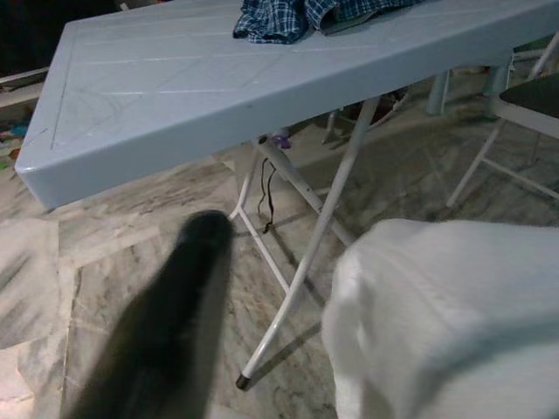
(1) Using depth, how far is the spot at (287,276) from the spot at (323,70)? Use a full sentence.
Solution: Taking depth into account, the spot at (287,276) and the spot at (323,70) are 81.0 centimetres apart.
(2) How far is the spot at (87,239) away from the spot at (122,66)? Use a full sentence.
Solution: Taking depth into account, the spot at (87,239) and the spot at (122,66) are 106.4 centimetres apart.
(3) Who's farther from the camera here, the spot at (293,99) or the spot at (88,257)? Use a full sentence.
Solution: From the camera's viewpoint, the farther of the spot at (293,99) and the spot at (88,257) is the spot at (88,257).
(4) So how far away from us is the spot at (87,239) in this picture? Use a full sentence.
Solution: In this image, the depth of the spot at (87,239) is roughly 135.8 centimetres.
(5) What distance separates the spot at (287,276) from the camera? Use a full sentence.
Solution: The z-distance from the camera to the spot at (287,276) is 109.0 centimetres.
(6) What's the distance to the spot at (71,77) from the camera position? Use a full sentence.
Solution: In this image, the depth of the spot at (71,77) is roughly 48.8 centimetres.
